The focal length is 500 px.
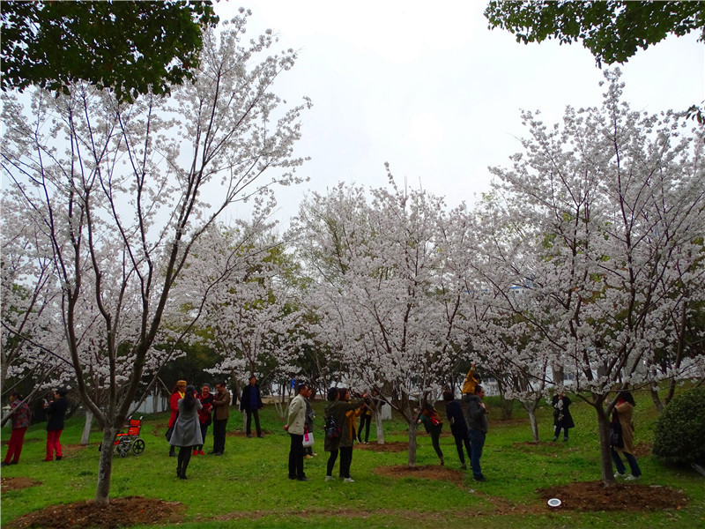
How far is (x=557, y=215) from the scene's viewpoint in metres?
6.75

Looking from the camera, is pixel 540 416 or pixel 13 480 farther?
pixel 540 416

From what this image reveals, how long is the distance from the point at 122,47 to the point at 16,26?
892 mm

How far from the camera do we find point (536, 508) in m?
5.96

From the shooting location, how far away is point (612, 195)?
663 cm

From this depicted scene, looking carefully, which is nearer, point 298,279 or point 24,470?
point 24,470

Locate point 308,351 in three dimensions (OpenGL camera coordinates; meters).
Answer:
(-1.81, -3.61, -20.69)

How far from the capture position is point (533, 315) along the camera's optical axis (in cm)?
786

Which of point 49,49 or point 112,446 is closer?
point 49,49

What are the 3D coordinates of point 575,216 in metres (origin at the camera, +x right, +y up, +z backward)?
(3.02, 0.65, -6.76)

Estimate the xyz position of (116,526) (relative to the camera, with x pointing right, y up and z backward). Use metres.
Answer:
(-2.37, -2.64, -5.01)

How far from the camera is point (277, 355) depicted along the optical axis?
1670cm

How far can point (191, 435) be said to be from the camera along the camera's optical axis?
752 centimetres

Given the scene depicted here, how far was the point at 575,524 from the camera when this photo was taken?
17.3ft

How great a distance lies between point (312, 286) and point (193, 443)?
11.6 meters

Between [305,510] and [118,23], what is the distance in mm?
5421

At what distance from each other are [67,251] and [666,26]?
31.9 feet

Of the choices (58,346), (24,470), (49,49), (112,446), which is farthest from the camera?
(58,346)

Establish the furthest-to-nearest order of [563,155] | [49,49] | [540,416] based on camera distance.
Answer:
[540,416], [563,155], [49,49]

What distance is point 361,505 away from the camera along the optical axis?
237 inches

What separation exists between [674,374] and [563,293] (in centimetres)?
161

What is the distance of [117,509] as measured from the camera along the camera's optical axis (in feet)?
17.8

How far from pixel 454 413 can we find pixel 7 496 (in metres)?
6.66
